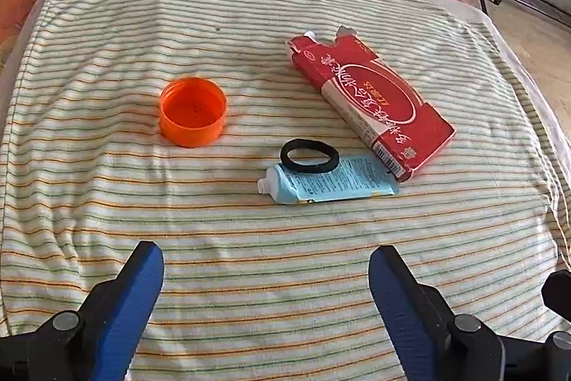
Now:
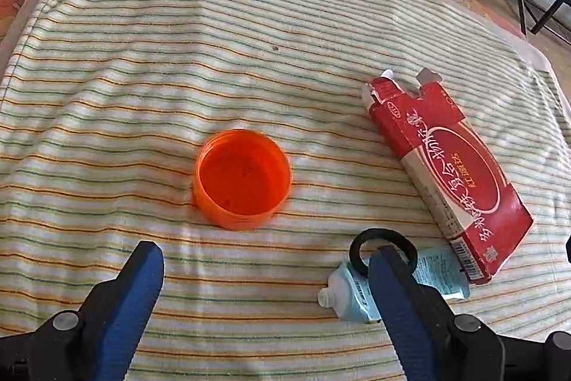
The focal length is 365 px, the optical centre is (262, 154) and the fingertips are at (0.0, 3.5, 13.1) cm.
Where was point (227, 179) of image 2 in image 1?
[183, 111]
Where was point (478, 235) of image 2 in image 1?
[394, 139]
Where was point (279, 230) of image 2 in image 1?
[225, 145]
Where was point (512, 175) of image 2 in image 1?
[437, 101]
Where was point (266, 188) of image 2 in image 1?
[211, 113]
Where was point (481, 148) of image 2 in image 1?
[395, 78]
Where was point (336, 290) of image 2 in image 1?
[270, 179]
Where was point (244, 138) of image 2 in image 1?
[194, 83]
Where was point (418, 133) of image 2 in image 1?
[331, 70]
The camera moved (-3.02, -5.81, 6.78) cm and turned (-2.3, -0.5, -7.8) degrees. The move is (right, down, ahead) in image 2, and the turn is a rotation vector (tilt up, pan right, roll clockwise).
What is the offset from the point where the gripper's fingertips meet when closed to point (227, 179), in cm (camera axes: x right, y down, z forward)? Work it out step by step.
Same point in image 1: (183, 111)
Lens distortion: small
Corrected for the turn = (183, 111) rotated by (2.3, 0.5, 7.8) degrees = (193, 86)
Parallax in y = 86 - 179 = -93 px
Pixels from centre = 86 - 154 = -68 px
Depth = (focal length * move down - pixels from centre * move ahead) / parallax = (365 * (-5.81) - (-68) * 6.78) / (-93) = (-2120.65 - (-461.04)) / (-93) = -1659.61 / (-93) = 17.8 cm
Right of the camera = (x - centre x) * depth / focal length = (227 - 262) * 17.8 / 365 = -1.7 cm
Down from the camera = (y - centre y) * depth / focal length = (179 - 154) * 17.8 / 365 = 1.2 cm
Offset = (right, down, depth) - fingertips = (-1.7, 1.2, 17.8) - (0.0, 3.5, 13.1) = (-1.7, -2.3, 4.7) cm
If I closed now, would that point be between the fingertips? no
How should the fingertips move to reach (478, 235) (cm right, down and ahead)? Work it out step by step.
Same point in image 1: (394, 139)
Lens distortion: too large to triangulate
Depth: about 19.1 cm
Right of the camera: about 13.2 cm
Down from the camera: about 5.0 cm
Offset = (right, down, depth) - fingertips = (13.2, 5.0, 19.1) - (0.0, 3.5, 13.1) = (13.2, 1.5, 6.0) cm
If I closed now, would that point be between the fingertips? no
